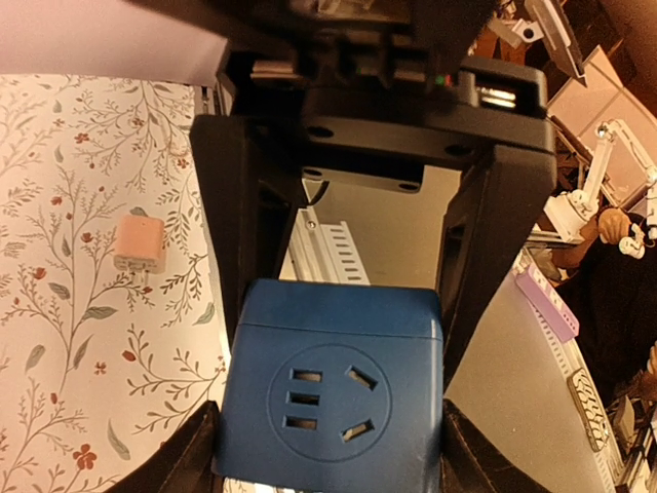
- range delta the surface at (499,414) minus the pink plug near (138,245): 10cm
- the surface at (366,259) camera depth: 41cm
- the surface at (181,129) distance to camera: 40cm
- the surface at (489,334) distance from viewpoint: 43cm
- distance the pink plug near (138,245) to the surface at (366,259): 25cm
- distance from camera to the surface at (575,176): 256cm
- distance from the surface at (499,414) to the surface at (489,334): 11cm
- sensor-to-surface at (272,268) distance: 13cm
